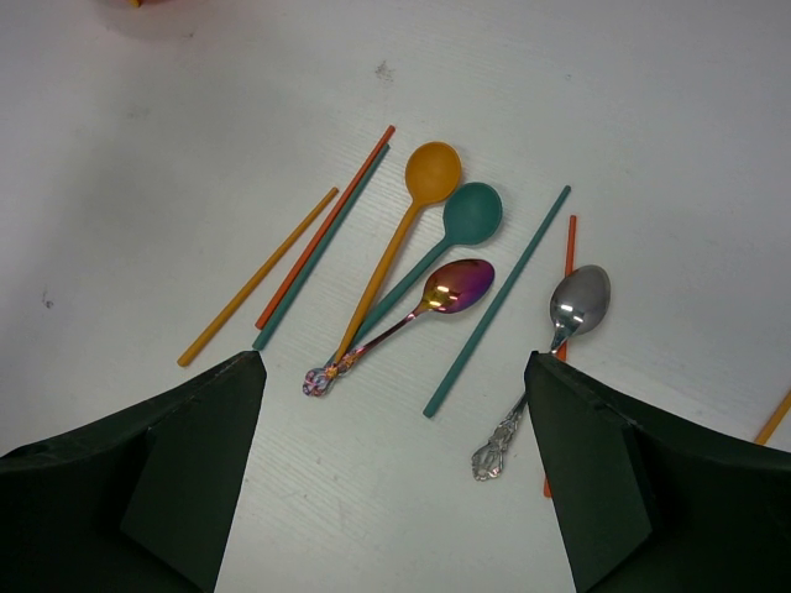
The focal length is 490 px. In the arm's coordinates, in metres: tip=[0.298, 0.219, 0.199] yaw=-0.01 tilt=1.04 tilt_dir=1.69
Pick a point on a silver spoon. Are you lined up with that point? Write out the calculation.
Silver spoon: at (577, 299)
Going straight down, the gripper lands at: (458, 372)
Gap right in the picture: about 0.080 m
Gap up in the picture: about 0.046 m
Picture right, in the arm's axes = (cos(yaw), sin(yaw)) = (cos(-0.01), sin(-0.01)) = (1.000, -0.010)
Picture up, in the arm's axes = (-sin(yaw), cos(yaw)) = (0.010, 1.000)
Move = gap right * picture right + gap up * picture up = 0.080 * (1.000, -0.010) + 0.046 * (0.010, 1.000) = (0.080, 0.045) m
Goal = tip + move = (0.298, 0.219) + (0.080, 0.045) = (0.378, 0.264) m
Length of the move = sqrt(0.080^2 + 0.045^2) = 0.092 m
Lined up (within 0.02 m)? 0.092 >= 0.02, so no
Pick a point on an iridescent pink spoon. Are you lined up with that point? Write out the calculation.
Iridescent pink spoon: at (457, 285)
Going straight down, the gripper lands at: (458, 372)
Gap right in the picture: about 0.002 m
Gap up in the picture: about 0.058 m
Picture right, in the arm's axes = (cos(yaw), sin(yaw)) = (cos(-0.01), sin(-0.01)) = (1.000, -0.010)
Picture up, in the arm's axes = (-sin(yaw), cos(yaw)) = (0.010, 1.000)
Move = gap right * picture right + gap up * picture up = 0.002 * (1.000, -0.010) + 0.058 * (0.010, 1.000) = (0.003, 0.058) m
Goal = tip + move = (0.298, 0.219) + (0.003, 0.058) = (0.301, 0.277) m
Length of the move = sqrt(0.003^2 + 0.058^2) = 0.058 m
Lined up (within 0.02 m)? 0.058 >= 0.02, so no
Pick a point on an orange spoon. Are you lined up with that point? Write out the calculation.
Orange spoon: at (431, 171)
Going straight down, the gripper lands at: (458, 372)
Gap right in the picture: about -0.013 m
Gap up in the picture: about 0.142 m
Picture right, in the arm's axes = (cos(yaw), sin(yaw)) = (cos(-0.01), sin(-0.01)) = (1.000, -0.010)
Picture up, in the arm's axes = (-sin(yaw), cos(yaw)) = (0.010, 1.000)
Move = gap right * picture right + gap up * picture up = -0.013 * (1.000, -0.010) + 0.142 * (0.010, 1.000) = (-0.012, 0.142) m
Goal = tip + move = (0.298, 0.219) + (-0.012, 0.142) = (0.286, 0.361) m
Length of the move = sqrt((-0.012)^2 + 0.142^2) = 0.143 m
Lined up (within 0.02 m)? 0.143 >= 0.02, so no
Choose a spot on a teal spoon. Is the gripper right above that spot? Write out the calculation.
Teal spoon: at (473, 213)
Going straight down, the gripper lands at: (458, 372)
Gap right in the picture: about 0.015 m
Gap up in the picture: about 0.108 m
Picture right, in the arm's axes = (cos(yaw), sin(yaw)) = (cos(-0.01), sin(-0.01)) = (1.000, -0.010)
Picture up, in the arm's axes = (-sin(yaw), cos(yaw)) = (0.010, 1.000)
Move = gap right * picture right + gap up * picture up = 0.015 * (1.000, -0.010) + 0.108 * (0.010, 1.000) = (0.016, 0.108) m
Goal = tip + move = (0.298, 0.219) + (0.016, 0.108) = (0.314, 0.327) m
Length of the move = sqrt(0.016^2 + 0.108^2) = 0.109 m
Lined up (within 0.02 m)? 0.109 >= 0.02, so no
